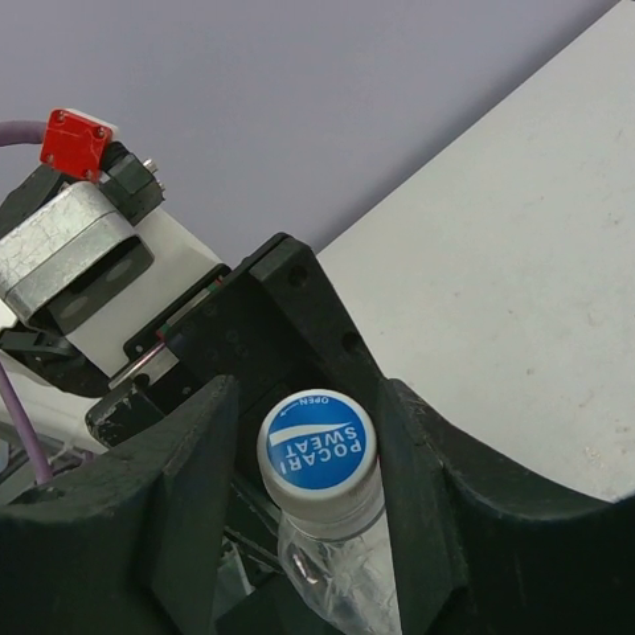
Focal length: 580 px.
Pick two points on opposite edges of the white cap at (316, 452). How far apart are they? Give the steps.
Actual size ≈ 4.0 cm
Edges: (309, 391), (328, 539)
Size in the image = √((328 - 309)² + (539 - 391)²) = 149 px
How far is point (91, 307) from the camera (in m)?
0.192
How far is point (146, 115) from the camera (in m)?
0.659
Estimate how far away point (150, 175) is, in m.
0.179
